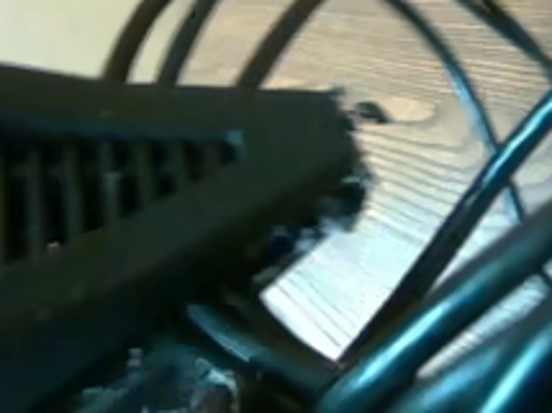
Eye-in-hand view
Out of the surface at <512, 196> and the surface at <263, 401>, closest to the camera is the surface at <263, 401>.
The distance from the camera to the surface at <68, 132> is 12.4 centimeters.
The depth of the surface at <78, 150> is 12.5 centimeters.
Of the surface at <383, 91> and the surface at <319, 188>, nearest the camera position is the surface at <319, 188>.
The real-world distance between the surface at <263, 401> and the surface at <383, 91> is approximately 39.6 centimeters.
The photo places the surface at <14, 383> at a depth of 10.4 centimeters.
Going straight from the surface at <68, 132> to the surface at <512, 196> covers 29.3 centimeters.
